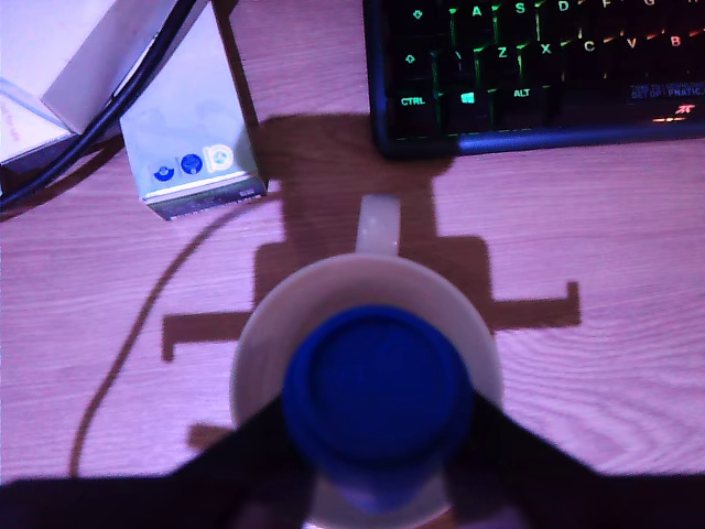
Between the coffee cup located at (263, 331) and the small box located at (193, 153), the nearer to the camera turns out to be the coffee cup.
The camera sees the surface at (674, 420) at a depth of 0.22 meters.
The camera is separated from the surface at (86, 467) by 0.22 meters.
